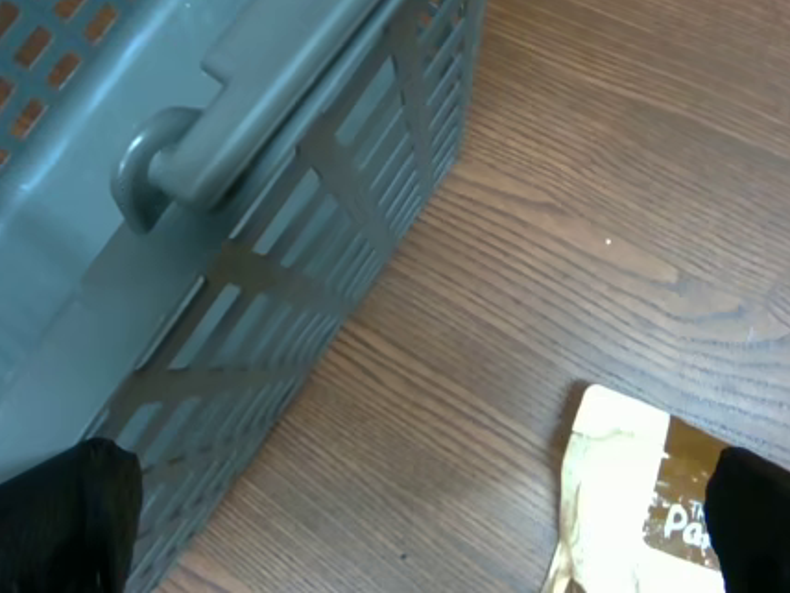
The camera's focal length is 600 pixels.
Prompt: Estimate how far the grey plastic basket at pixel x=168, y=231 sits to the left or right of the gripper tips.
Response: Left: 4.8 centimetres

Prompt: What forward distance along the gripper's axis separates the fingertips from the grey plastic basket at pixel x=168, y=231?
Response: 3.8 centimetres

Prompt: Self-check: in my camera frame, up or down to aim at the grey plastic basket at pixel x=168, y=231?
Response: Up

